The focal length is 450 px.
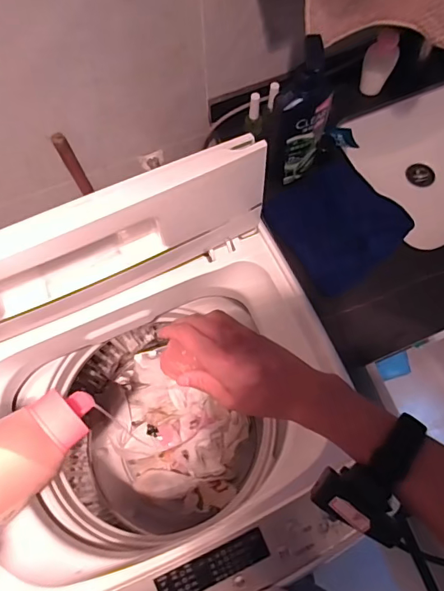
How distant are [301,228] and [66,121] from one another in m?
0.398

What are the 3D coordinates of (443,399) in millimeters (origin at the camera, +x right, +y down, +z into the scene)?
(723, 342, 1455)

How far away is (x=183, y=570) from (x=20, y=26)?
0.670 m

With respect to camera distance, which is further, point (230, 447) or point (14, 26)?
point (230, 447)

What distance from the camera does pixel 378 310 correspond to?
2.122ft

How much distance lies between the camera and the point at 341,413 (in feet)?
1.222

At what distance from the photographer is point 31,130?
2.151ft

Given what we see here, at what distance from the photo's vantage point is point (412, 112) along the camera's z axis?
877 mm

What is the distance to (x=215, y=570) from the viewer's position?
512 millimetres

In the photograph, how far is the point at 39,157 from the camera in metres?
0.695

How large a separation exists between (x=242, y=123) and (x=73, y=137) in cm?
28.2

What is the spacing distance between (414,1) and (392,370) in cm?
92.1

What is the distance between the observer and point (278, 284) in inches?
23.98

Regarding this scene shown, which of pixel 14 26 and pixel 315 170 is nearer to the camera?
pixel 14 26

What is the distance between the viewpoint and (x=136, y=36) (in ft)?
2.039

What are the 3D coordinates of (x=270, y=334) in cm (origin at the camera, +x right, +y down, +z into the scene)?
(6.9, 5.5, 63.0)

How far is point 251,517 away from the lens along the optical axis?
20.97 inches

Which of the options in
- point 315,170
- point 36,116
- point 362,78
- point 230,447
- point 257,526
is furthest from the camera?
point 230,447

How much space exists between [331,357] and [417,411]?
983 mm

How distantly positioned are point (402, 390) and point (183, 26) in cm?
120.6

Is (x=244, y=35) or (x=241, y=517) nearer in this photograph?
(x=241, y=517)

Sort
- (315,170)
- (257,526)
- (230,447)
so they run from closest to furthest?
(257,526) → (315,170) → (230,447)

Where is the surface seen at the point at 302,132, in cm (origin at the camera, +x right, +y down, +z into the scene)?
(11.2, -22.7, 62.0)
